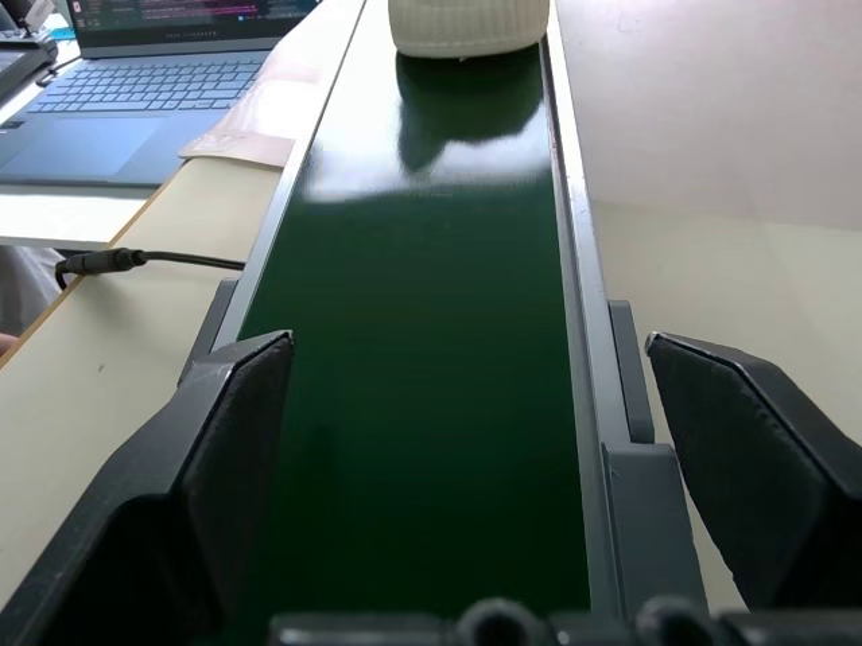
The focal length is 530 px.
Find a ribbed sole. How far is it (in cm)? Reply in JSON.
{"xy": [428, 27], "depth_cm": 20.1}
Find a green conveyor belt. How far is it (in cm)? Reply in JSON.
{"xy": [447, 447], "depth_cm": 11.0}
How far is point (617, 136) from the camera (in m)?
0.245
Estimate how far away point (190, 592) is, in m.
0.064
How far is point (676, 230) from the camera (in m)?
0.205
